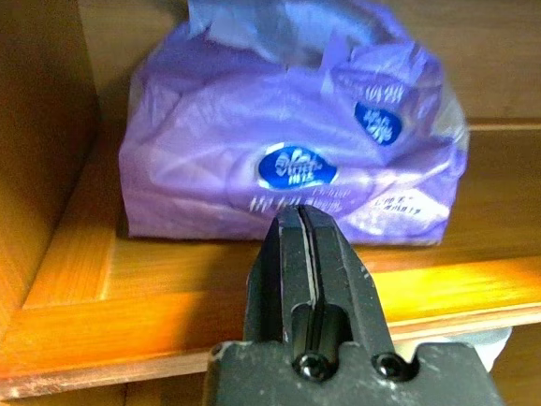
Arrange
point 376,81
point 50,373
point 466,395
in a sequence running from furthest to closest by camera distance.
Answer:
point 376,81, point 50,373, point 466,395

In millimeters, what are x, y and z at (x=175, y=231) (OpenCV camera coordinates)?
(-34, 10, 132)

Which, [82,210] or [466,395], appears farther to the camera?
[82,210]

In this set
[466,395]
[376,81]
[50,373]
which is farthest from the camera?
[376,81]

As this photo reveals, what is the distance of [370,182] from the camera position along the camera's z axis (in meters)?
0.13

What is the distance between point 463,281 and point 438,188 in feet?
0.12

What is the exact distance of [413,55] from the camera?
0.467 feet

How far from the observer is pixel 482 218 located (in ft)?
0.58

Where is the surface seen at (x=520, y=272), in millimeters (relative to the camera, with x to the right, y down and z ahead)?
(99, 28, 144)

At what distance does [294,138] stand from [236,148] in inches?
0.75

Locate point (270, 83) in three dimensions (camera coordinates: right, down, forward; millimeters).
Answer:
(0, -39, 119)

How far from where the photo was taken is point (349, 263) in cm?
8.2

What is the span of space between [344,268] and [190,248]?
0.232ft

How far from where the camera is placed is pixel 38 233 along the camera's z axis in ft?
0.42

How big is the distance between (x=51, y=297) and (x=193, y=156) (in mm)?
63

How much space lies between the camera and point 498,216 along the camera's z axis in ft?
0.59

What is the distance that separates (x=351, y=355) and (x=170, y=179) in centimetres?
7.9

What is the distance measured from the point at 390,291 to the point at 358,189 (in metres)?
0.04

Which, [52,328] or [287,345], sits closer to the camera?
[287,345]

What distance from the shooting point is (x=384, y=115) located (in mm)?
135

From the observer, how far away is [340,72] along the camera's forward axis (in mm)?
131

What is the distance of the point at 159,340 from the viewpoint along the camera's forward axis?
105mm

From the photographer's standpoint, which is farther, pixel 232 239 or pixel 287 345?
pixel 232 239
